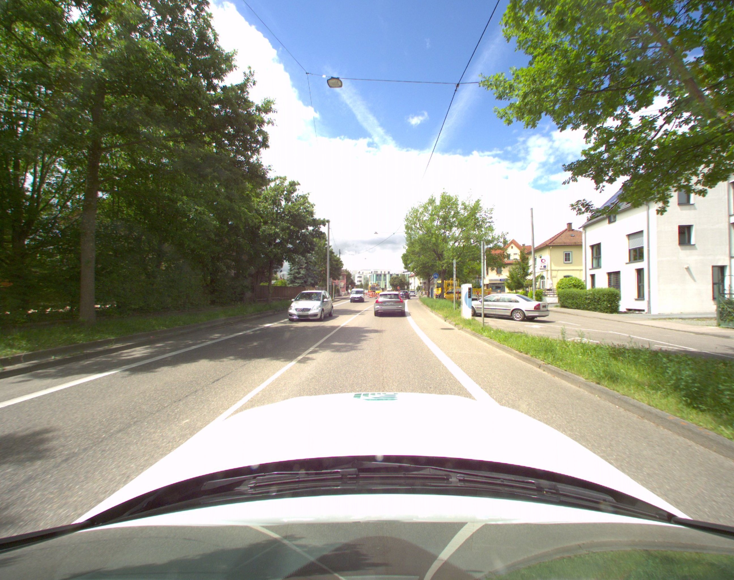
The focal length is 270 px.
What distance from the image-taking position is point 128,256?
42.7ft

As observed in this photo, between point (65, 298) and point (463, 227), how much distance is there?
2473 centimetres

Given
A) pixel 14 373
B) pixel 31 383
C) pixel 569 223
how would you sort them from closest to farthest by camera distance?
pixel 31 383 → pixel 14 373 → pixel 569 223

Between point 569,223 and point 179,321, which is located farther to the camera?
point 569,223

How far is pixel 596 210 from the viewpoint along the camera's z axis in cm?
578

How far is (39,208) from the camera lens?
10395 millimetres

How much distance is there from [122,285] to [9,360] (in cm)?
926

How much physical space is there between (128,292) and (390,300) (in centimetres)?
1315

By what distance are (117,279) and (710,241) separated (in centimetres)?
3511

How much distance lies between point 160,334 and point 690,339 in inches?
701

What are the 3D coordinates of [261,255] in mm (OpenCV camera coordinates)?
(-8696, -2588, 21560)

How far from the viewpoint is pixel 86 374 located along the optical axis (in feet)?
16.9

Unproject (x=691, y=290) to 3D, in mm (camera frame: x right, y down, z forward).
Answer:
(21758, 184, 18694)

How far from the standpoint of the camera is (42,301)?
1036 cm

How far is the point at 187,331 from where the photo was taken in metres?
10.0

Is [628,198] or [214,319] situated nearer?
[628,198]

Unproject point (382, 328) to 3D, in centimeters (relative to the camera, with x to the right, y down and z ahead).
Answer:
(43, 159, 1107)

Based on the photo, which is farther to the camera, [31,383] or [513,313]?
[513,313]

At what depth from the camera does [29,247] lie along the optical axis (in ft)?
35.8

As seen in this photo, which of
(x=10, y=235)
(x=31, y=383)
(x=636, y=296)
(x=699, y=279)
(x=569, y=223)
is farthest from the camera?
(x=569, y=223)

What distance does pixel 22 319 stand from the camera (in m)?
9.58

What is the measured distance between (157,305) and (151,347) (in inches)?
348

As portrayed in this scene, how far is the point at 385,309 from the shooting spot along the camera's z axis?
15.5 meters
